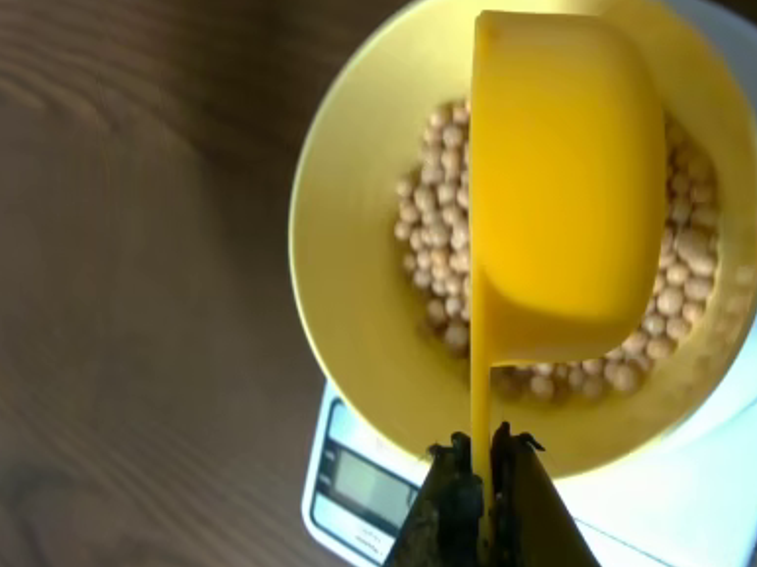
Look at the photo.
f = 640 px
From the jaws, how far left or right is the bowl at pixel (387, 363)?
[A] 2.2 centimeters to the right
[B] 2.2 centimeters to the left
[B] 2.2 centimeters to the left
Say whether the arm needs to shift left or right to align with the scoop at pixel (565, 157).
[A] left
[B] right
[B] right
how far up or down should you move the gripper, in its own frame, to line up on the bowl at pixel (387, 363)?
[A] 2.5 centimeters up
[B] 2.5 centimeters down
[B] 2.5 centimeters down
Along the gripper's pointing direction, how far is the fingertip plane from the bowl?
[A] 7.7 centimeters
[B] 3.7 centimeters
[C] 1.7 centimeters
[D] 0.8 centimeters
[A] 7.7 centimeters
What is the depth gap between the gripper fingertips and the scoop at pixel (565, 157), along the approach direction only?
2.1 centimeters
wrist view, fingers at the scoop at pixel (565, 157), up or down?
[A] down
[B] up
[B] up
